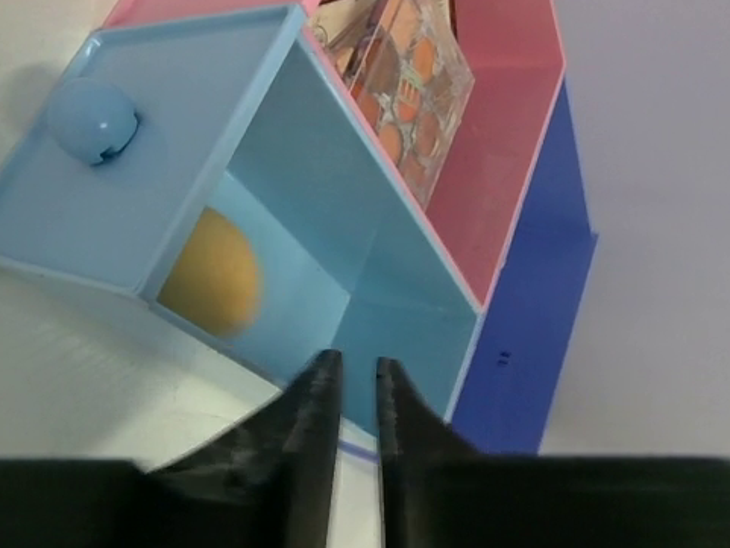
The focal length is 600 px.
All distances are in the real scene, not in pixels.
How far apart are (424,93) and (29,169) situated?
14.7 cm

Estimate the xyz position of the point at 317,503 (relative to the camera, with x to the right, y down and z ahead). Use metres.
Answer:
(-0.007, 0.037, 0.094)

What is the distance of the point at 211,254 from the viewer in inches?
6.58

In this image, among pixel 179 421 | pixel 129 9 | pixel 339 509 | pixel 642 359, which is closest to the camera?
pixel 129 9

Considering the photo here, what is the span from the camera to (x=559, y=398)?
624mm

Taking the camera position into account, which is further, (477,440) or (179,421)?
(477,440)

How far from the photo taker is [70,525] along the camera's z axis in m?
0.032

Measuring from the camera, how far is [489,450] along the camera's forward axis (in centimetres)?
38.9

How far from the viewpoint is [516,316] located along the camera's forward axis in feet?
1.401

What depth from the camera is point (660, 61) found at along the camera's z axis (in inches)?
16.99

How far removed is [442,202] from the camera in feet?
0.977

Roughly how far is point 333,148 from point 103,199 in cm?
7.0

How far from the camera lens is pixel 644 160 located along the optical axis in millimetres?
469

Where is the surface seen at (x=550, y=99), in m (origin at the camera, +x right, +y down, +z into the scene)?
(0.093, -0.087, 0.300)

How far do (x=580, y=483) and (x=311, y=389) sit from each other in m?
0.085

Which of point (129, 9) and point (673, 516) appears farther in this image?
point (129, 9)

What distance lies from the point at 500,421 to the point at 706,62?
0.952 feet

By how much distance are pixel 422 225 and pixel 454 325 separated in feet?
0.236

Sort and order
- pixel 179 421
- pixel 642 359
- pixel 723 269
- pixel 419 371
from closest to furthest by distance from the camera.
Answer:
pixel 179 421, pixel 419 371, pixel 723 269, pixel 642 359

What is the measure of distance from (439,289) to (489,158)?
8.8 centimetres

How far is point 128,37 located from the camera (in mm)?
160

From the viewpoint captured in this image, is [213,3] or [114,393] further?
[114,393]

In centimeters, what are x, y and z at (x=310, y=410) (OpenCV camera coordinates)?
(-0.9, 2.3, 10.1)
